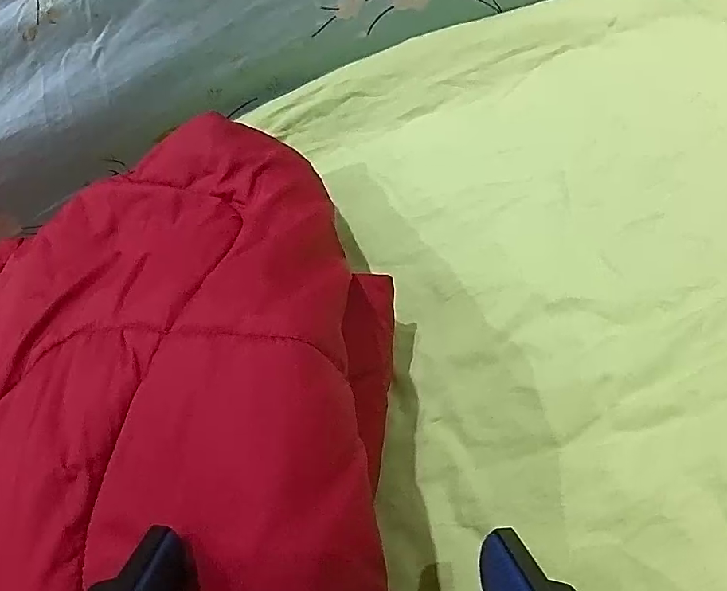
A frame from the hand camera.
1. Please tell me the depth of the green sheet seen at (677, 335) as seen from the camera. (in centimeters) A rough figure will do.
15 centimetres
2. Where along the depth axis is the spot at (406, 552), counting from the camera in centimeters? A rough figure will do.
15 centimetres
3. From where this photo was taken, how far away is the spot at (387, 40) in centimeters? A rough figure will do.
32 centimetres
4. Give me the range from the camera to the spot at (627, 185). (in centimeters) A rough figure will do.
20 centimetres
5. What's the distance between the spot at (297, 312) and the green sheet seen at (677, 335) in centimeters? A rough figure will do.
13 centimetres
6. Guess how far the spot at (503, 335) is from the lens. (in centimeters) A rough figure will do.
18 centimetres
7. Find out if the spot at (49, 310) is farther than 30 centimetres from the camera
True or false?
False
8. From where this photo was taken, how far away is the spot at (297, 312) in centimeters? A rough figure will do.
15 centimetres
